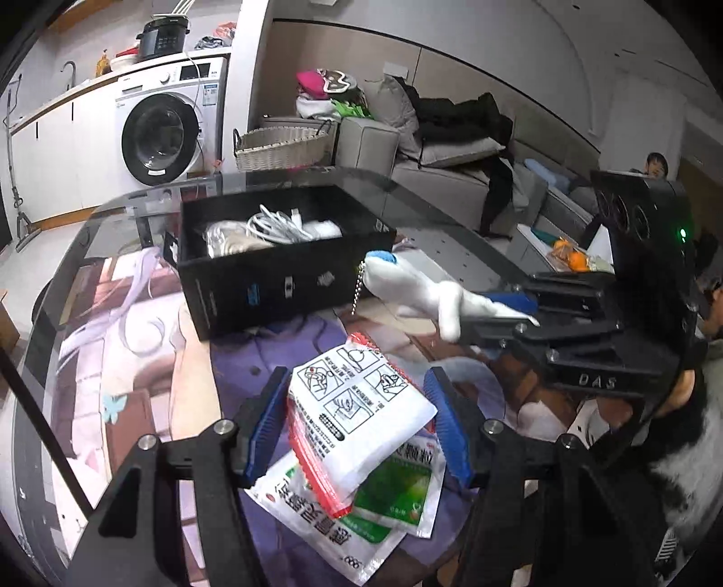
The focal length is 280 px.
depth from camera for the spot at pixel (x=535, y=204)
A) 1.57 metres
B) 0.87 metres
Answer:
A
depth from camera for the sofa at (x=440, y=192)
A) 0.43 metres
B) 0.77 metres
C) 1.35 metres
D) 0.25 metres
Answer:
C
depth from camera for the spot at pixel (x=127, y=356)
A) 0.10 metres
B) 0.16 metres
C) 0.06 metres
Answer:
B
